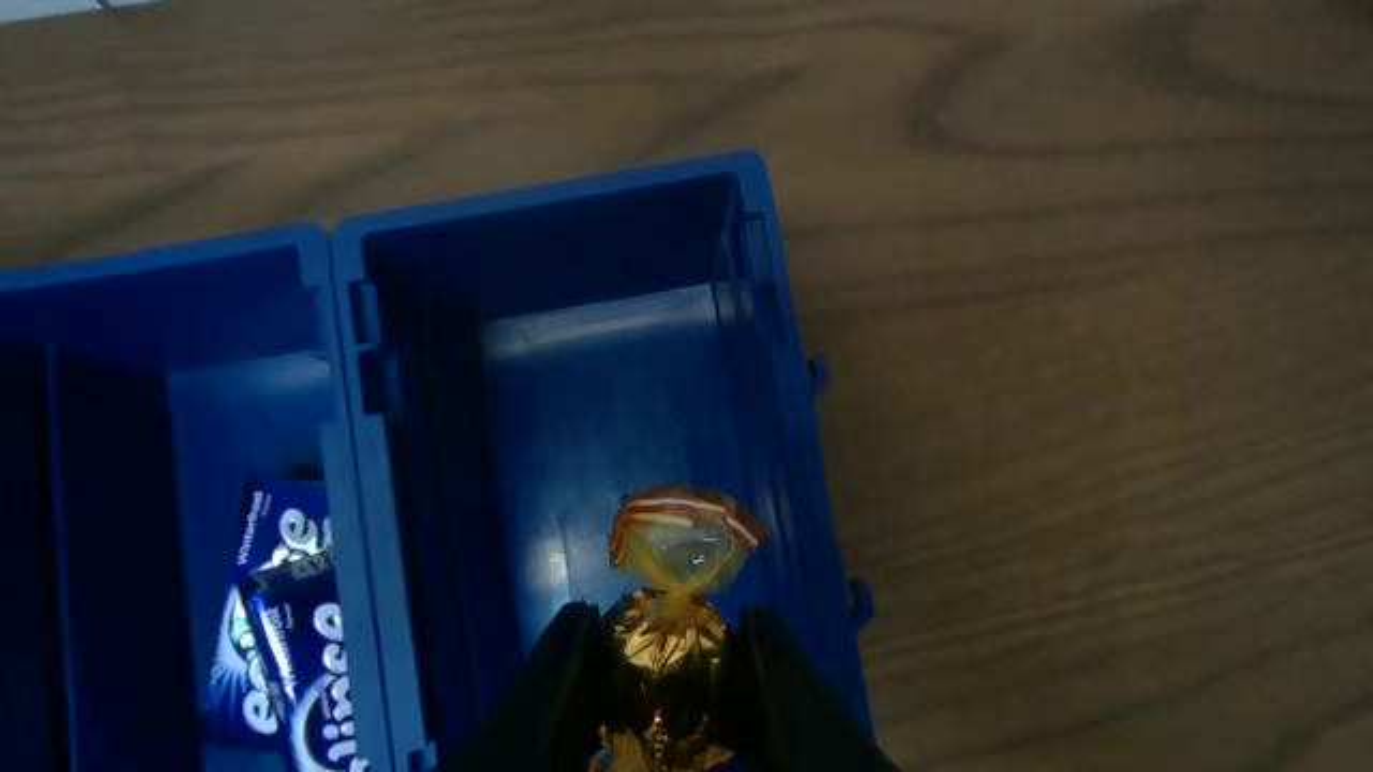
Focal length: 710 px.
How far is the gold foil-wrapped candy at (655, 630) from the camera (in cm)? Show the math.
True size ≈ 1.5 cm
Edges: (605, 626), (728, 636)
Apparent size = √((728 − 605)² + (636 − 626)²) = 123 px
Depth = focal length × true size ÷ apparent size = 710 × 1.5 ÷ 123 = 8.7 cm
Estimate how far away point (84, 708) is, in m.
0.17
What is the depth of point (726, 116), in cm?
25.0
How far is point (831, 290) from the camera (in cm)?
24.3
